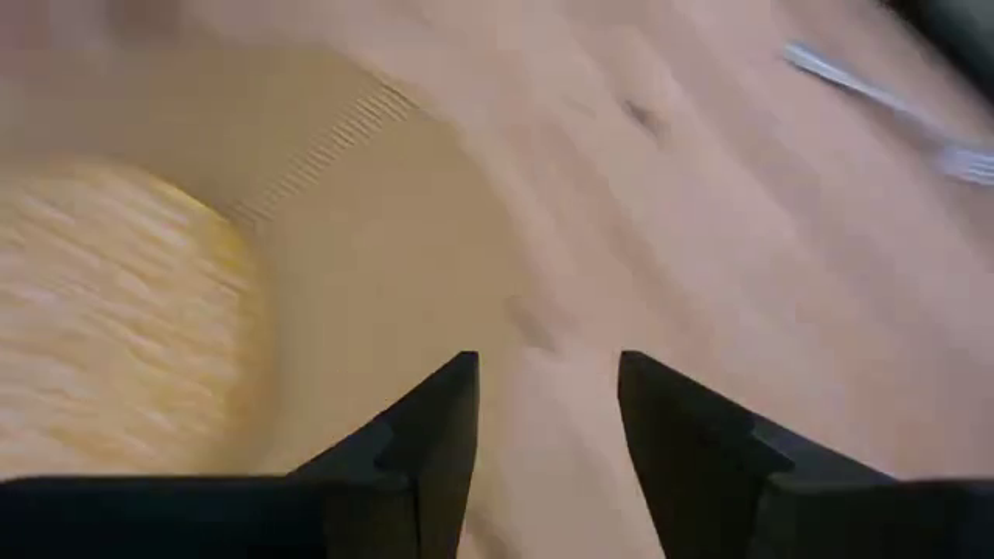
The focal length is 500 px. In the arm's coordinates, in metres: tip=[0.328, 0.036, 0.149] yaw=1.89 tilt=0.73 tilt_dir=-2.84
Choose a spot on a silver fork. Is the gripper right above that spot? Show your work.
Silver fork: pixel (965, 162)
Going straight down, the gripper lands at: (517, 431)
Offset right in the image ~ 0.296 m
Offset up in the image ~ 0.171 m
Image right, in the arm's axes = (cos(yaw), sin(yaw)) = (cos(1.89), sin(1.89)) = (-0.314, 0.949)
Image up, in the arm's axes = (-sin(yaw), cos(yaw)) = (-0.949, -0.314)
Move = offset right * image right + offset up * image up = 0.296 * (-0.314, 0.949) + 0.171 * (-0.949, -0.314) = (-0.255, 0.227) m
Target = tip + move = (0.328, 0.036) + (-0.255, 0.227) = (0.073, 0.263) m
Distance to move = sqrt((-0.255)**2 + 0.227**2) = 0.341 m
Lined up (within 0.02 m)? 0.341 >= 0.02, so no
